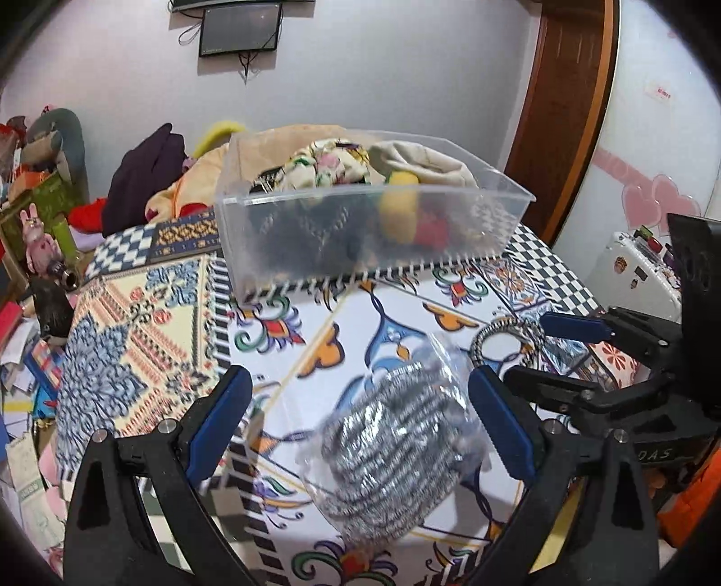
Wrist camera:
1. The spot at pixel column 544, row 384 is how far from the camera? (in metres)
approx. 0.111m
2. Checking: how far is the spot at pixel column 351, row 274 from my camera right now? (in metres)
approx. 0.208m
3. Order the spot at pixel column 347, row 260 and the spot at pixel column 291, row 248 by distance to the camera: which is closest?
the spot at pixel column 291, row 248
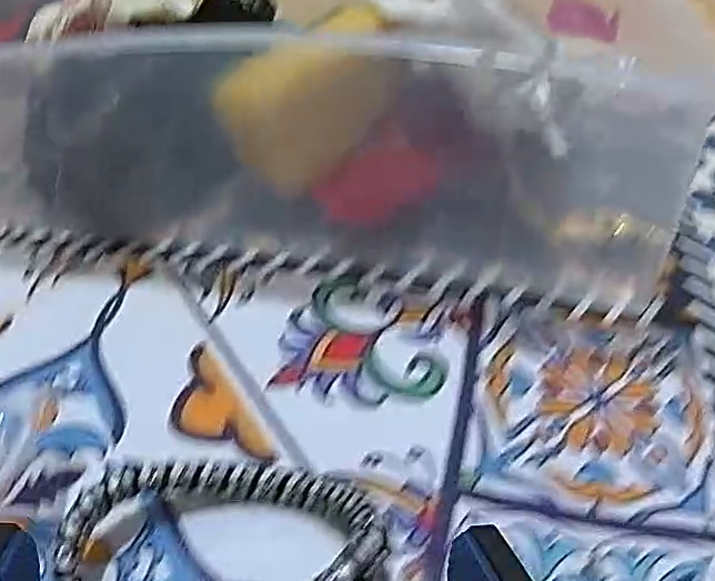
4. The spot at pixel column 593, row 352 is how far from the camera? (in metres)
approx. 0.178m
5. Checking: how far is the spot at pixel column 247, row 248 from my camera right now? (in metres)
approx. 0.209m
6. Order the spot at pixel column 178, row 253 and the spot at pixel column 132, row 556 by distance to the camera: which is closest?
the spot at pixel column 132, row 556
